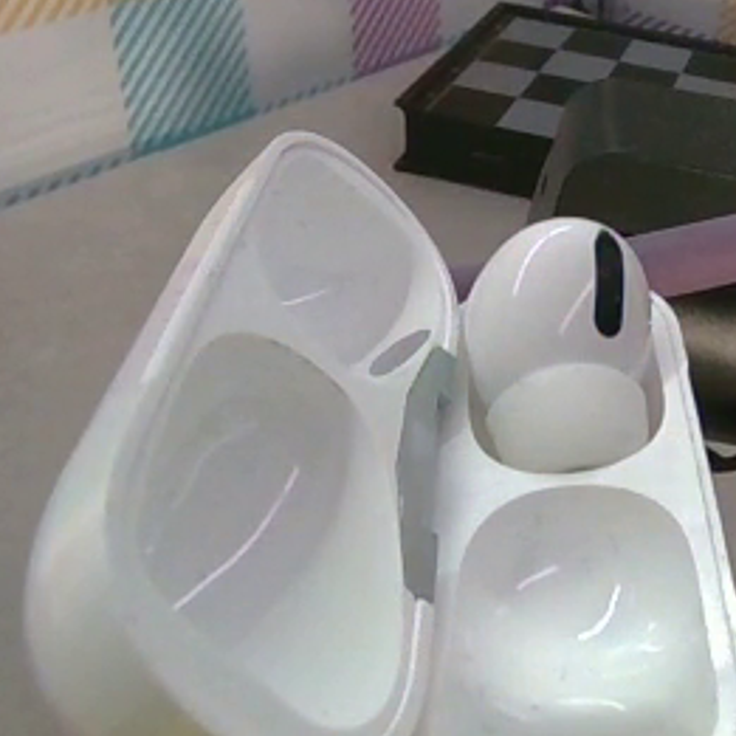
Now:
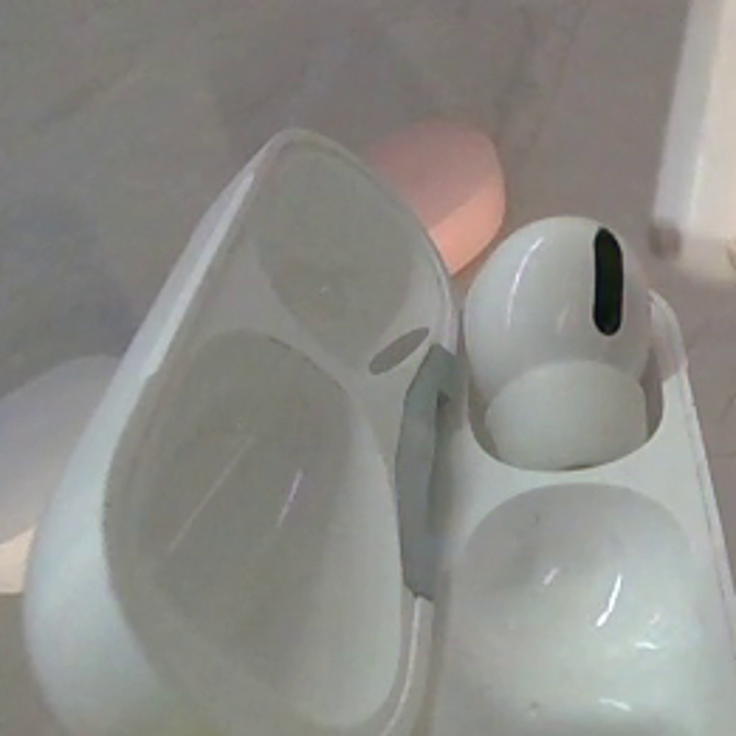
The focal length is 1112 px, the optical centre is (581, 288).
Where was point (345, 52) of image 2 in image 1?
hidden
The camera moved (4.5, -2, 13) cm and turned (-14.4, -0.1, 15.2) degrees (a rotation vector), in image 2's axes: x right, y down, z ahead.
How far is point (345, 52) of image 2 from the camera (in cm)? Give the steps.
Match in image 1: hidden, so can't triangulate
Depth by eye ≈ 37.8 cm
